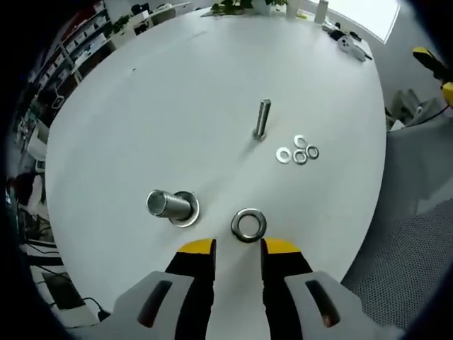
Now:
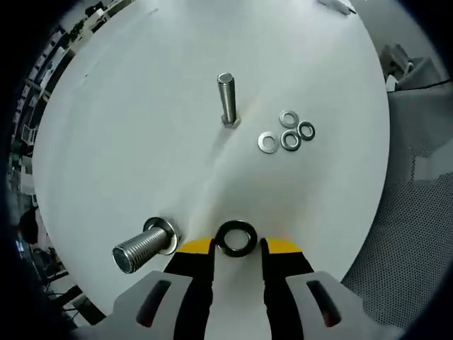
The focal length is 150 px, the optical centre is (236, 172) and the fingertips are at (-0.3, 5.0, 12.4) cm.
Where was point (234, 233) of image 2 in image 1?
[248, 220]
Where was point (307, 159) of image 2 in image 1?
[312, 174]
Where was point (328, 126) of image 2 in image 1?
[330, 151]
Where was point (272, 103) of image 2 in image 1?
[291, 127]
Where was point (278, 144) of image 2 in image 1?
[291, 158]
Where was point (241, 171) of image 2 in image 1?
[261, 173]
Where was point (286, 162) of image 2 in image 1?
[295, 173]
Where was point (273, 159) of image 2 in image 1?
[286, 168]
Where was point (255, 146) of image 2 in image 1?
[274, 157]
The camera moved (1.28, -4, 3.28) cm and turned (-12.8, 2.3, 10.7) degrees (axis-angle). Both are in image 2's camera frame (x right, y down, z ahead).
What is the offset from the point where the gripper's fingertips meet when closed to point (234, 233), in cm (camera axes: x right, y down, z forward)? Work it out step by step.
Same point in image 1: (248, 220)
Lens distortion: small
With the camera's turn undone = (248, 220) rotated by (12.8, -2.3, -10.7) degrees = (247, 183)
Shift in y = 183 - 233 = -50 px
Pixels from centre = 183 - 172 = 11 px
Depth = (focal length · move down - pixels from centre · move ahead) / shift = (150 · (-4) - 11 · 3.28) / (-50) = (-600 - 36.08) / (-50) = -636.08 / (-50) = 12.7 cm
Right of the camera ≈ -0.2 cm
Down from the camera ≈ 5.4 cm
Offset = (right, down, depth) - fingertips = (-0.2, 5.4, 12.7) - (-0.3, 5.0, 12.4) = (0.1, 0.4, 0.3) cm
Between the fingers? yes
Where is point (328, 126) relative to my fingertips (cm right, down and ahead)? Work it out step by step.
Same point in image 1: (330, 151)
Lens distortion: noticeable, but triangulation still works here
With the camera's turn undone = (330, 151) rotated by (12.8, -2.3, -10.7) degrees = (319, 98)
Shift in y = 98 - 126 = -28 px
Pixels from centre = 98 - 172 = -74 px
Depth = (focal length · move down - pixels from centre · move ahead) / shift = (150 · (-4) - (-74) · 3.28) / (-28) = (-600 - (-242.72)) / (-28) = -357.28 / (-28) = 12.8 cm
Right of the camera ≈ 9.4 cm
Down from the camera ≈ -4.8 cm
Offset = (right, down, depth) - fingertips = (9.4, -4.8, 12.8) - (-0.3, 5.0, 12.4) = (9.7, -9.8, 0.4) cm
Between the fingers? no
